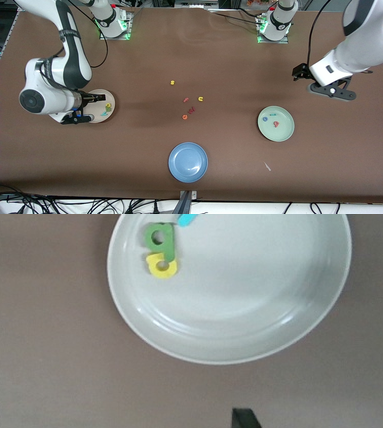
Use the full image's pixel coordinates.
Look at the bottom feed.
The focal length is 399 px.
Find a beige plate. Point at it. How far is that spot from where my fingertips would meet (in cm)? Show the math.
Where the fingertips would meet: pixel (118, 416), depth ≈ 16.4 cm
Beige plate: pixel (264, 275), depth ≈ 35.0 cm
Ahead = object depth - fingertip depth = 35.0 - 16.4 = 18.6 cm
Right of the fingertips ≈ 11.7 cm
Down from the fingertips ≈ -5.6 cm
Straight-line distance = √(ahead² + right² + down²) = √(18.6² + 11.7² + (-5.6)²) = 22.7 cm
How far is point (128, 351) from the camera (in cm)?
40.0
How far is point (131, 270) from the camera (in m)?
0.344
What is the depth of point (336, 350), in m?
0.392
